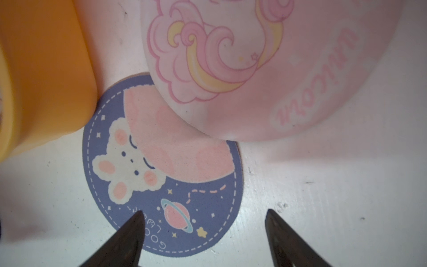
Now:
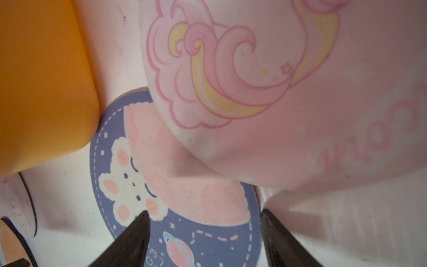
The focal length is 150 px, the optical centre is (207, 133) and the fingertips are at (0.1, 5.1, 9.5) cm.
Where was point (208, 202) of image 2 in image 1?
[202, 162]
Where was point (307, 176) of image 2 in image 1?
[270, 130]
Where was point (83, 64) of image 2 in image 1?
[84, 51]
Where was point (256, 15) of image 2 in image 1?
[234, 20]
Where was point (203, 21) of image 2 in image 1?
[195, 21]
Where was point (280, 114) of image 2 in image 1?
[251, 88]
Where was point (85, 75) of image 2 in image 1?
[87, 61]
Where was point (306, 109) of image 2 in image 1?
[267, 83]
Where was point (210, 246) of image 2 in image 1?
[203, 201]
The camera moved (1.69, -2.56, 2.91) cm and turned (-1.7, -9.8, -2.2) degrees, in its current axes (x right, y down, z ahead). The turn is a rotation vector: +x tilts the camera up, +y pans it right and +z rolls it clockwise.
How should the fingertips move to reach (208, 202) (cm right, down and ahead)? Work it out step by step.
Same point in image 1: (202, 162)
Lens distortion: small
Without the rotation = (202, 162) rotated by (1.7, 9.8, 2.2) degrees = (227, 158)
Disparity in y = 158 − 202 = -44 px
Pixels from centre = 158 − 133 = 25 px
Depth = (focal length × move down − pixels from centre × move ahead) ÷ disparity = (150 × (-2.56) − 25 × 2.91) ÷ (-44) = (-384 − 72.75) ÷ (-44) = -456.75 ÷ (-44) = 10.4 cm
Right of the camera ≈ 0.1 cm
Down from the camera ≈ 4.5 cm
Offset = (right, down, depth) − fingertips = (0.1, 4.5, 10.4) − (0.1, 5.1, 9.5) = (0.0, -0.6, 0.9) cm
Between the fingers? maybe
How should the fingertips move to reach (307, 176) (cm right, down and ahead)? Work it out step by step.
Same point in image 1: (270, 130)
Lens distortion: small
Without the rotation = (270, 130) rotated by (1.7, 9.8, 2.2) degrees = (303, 128)
Disparity in y = 128 − 176 = -48 px
Pixels from centre = 128 − 133 = -5 px
Depth = (focal length × move down − pixels from centre × move ahead) ÷ disparity = (150 × (-2.56) − (-5) × 2.91) ÷ (-48) = (-384 − (-14.55)) ÷ (-48) = -369.45 ÷ (-48) = 7.7 cm
Right of the camera = (x − centre x) × depth ÷ focal length = (307 − 207) × 7.7 ÷ 150 = 5.1 cm
Down from the camera = (y − centre y) × depth ÷ focal length = (176 − 133) × 7.7 ÷ 150 = 2.2 cm
Offset = (right, down, depth) − fingertips = (5.1, 2.2, 7.7) − (0.1, 5.1, 9.5) = (5.0, -2.9, -1.8) cm
Between the fingers? no
